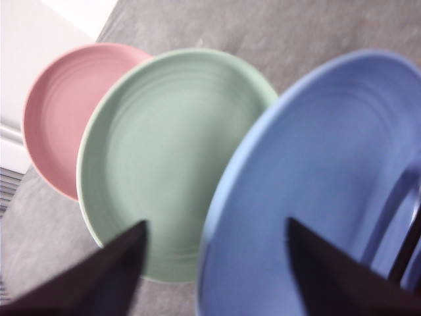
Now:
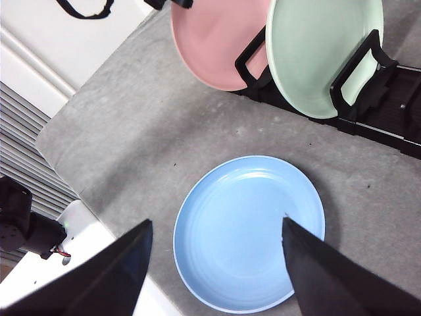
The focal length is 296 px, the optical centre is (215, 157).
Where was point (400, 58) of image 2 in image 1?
hidden
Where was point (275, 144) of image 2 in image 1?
hidden
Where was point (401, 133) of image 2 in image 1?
hidden
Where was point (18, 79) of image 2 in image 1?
out of view
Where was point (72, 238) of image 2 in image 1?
out of view
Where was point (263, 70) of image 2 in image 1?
hidden
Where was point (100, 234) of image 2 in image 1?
out of view
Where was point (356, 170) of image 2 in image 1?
out of view
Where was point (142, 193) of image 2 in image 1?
out of view
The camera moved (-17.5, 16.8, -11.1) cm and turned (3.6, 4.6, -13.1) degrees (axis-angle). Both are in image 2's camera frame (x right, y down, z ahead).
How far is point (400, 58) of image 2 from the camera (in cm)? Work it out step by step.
Match in image 1: hidden, so can't triangulate
Depth ~ 42.4 cm
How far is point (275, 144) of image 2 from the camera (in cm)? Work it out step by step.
Match in image 1: hidden, so can't triangulate
Depth ~ 44.4 cm
